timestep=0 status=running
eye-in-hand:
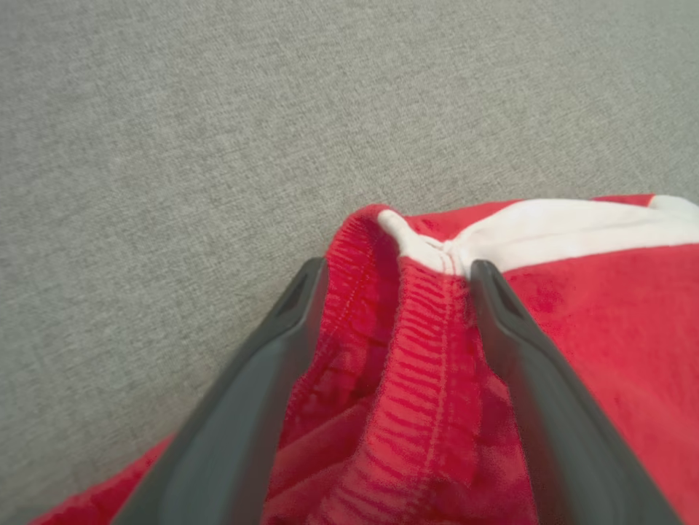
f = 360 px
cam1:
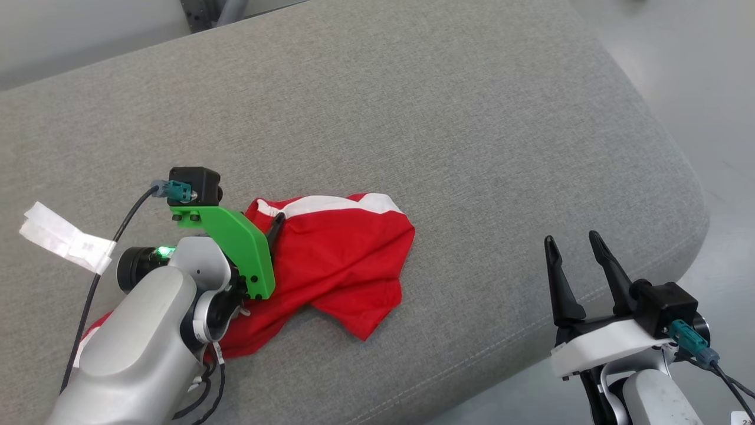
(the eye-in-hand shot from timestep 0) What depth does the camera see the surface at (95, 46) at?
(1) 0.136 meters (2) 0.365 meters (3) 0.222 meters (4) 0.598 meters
(1) 0.136 meters
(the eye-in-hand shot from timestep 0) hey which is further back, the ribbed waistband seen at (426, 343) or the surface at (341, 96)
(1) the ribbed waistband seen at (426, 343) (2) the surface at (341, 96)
(2) the surface at (341, 96)
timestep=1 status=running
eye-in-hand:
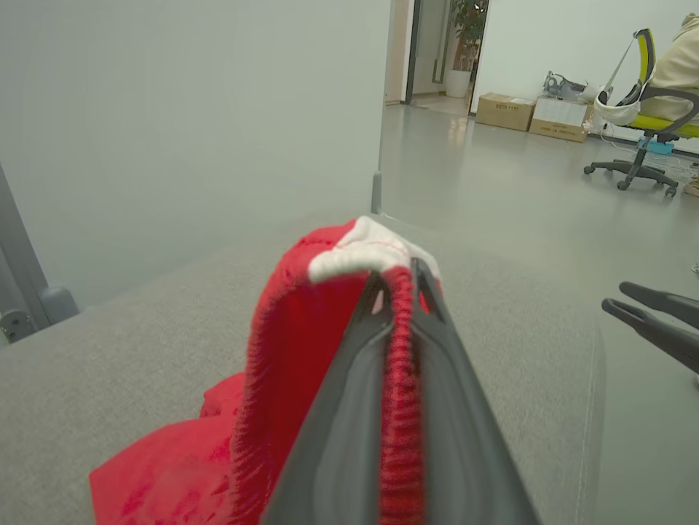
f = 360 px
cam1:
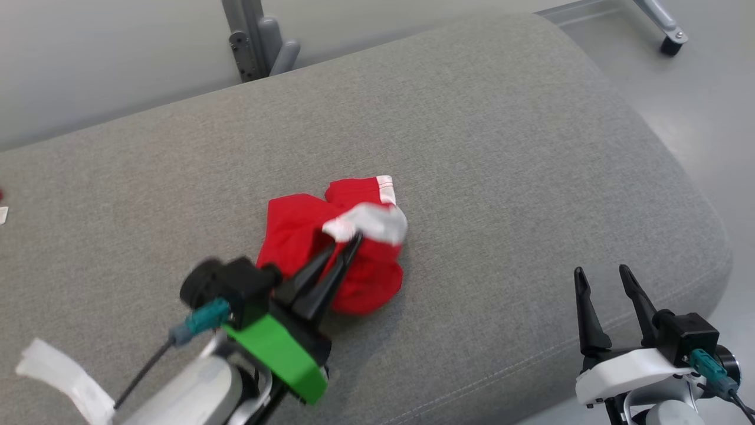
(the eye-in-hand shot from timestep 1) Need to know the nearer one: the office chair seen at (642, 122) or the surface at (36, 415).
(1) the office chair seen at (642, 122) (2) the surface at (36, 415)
(2) the surface at (36, 415)
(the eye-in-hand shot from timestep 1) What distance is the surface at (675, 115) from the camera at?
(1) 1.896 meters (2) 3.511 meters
(1) 1.896 meters
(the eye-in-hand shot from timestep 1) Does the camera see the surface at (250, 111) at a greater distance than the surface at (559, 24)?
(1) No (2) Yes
(1) No
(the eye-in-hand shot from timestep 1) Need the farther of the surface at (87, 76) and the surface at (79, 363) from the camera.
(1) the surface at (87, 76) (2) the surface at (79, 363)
(1) the surface at (87, 76)
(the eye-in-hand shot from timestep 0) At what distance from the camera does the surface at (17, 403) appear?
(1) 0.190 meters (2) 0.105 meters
(2) 0.105 meters
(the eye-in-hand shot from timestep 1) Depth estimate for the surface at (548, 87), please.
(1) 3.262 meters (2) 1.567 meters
(1) 3.262 meters
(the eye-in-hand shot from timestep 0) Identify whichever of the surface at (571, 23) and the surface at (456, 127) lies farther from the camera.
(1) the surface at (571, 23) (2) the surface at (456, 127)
(1) the surface at (571, 23)
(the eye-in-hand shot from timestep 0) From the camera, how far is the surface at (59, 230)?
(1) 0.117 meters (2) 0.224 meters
(1) 0.117 meters
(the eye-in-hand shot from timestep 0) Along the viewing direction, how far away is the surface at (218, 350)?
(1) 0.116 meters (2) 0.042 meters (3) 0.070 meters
(1) 0.116 meters
